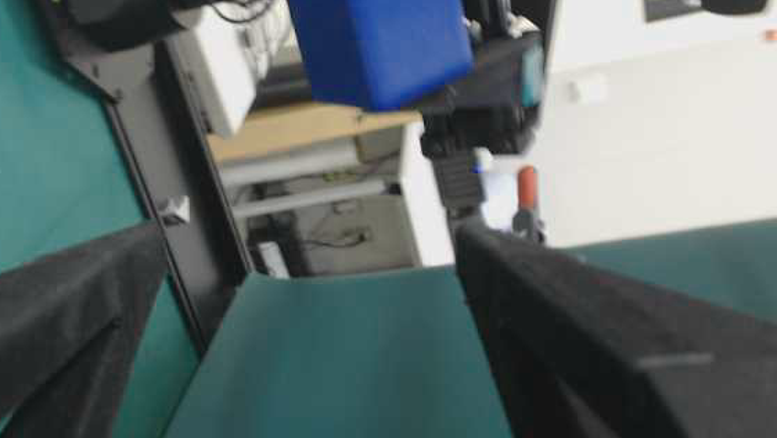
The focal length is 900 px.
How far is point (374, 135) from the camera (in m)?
2.36
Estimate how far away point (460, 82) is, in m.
0.31
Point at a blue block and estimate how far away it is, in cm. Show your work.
Location: (381, 32)
Endpoints: (302, 56), (462, 12)
Size in pixels = √((462 − 302)² + (56 − 12)²) = 166 px
True size ≈ 5.0 cm
Distance = focal length × true size ÷ size in pixels = 900 × 5.0 ÷ 166 = 27.1 cm
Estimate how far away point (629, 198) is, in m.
2.87
